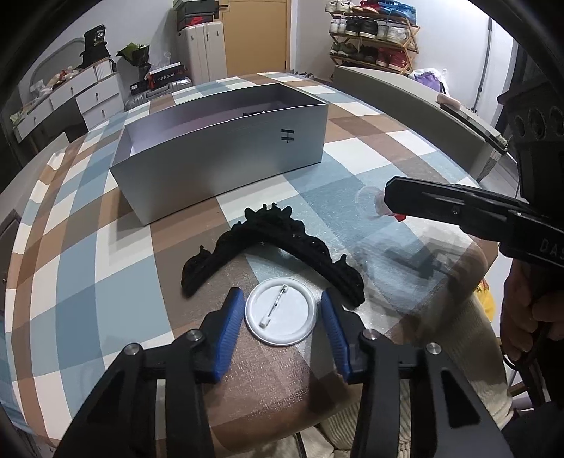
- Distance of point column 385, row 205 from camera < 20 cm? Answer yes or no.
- yes
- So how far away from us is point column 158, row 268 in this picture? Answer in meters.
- 0.136 m
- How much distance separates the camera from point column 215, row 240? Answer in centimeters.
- 15.0 cm
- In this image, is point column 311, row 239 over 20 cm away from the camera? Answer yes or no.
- no
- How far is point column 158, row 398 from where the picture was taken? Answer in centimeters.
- 8.4 cm
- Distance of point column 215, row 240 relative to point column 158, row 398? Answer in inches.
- 4.5 in
